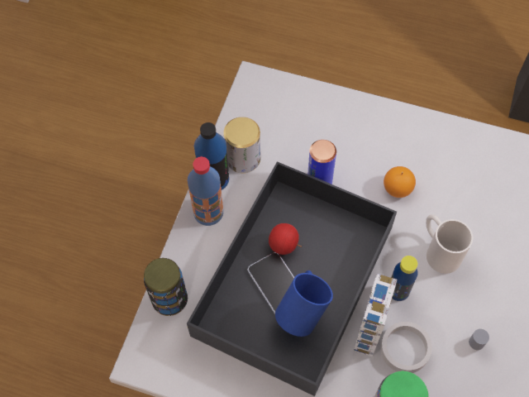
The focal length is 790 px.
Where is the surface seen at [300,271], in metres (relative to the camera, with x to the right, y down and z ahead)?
(0.071, 0.144, 1.560)

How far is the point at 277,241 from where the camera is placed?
1.531 metres

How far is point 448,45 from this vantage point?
2626 mm

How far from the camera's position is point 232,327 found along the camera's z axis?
59.35 inches

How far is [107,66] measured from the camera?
2.594 metres

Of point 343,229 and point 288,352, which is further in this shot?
point 343,229

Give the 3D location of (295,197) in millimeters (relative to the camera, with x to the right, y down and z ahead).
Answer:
(64, -3, 1637)

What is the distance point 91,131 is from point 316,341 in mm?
1267

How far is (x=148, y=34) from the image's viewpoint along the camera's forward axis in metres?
2.655

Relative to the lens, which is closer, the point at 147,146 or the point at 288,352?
the point at 288,352

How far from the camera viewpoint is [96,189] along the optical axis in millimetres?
2379

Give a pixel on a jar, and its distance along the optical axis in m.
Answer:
(165, 286), 1.410 m

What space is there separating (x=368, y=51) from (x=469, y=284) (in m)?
1.254

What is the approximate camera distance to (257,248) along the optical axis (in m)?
1.584

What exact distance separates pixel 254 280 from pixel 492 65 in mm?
1422

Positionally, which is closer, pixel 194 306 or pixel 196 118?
pixel 194 306

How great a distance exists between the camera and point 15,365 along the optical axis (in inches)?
83.84

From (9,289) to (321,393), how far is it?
1.141 meters
